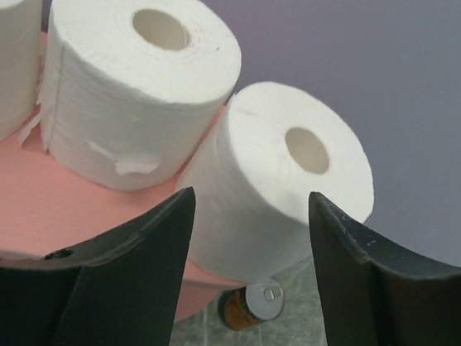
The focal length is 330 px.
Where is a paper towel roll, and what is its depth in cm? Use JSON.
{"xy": [278, 146], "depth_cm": 18.5}
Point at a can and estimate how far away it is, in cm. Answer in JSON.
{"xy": [247, 306], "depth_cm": 50.3}
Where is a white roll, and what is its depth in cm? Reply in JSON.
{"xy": [142, 69], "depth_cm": 16.2}
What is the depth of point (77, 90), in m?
0.163
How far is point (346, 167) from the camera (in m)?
0.208
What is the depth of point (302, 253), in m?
0.209
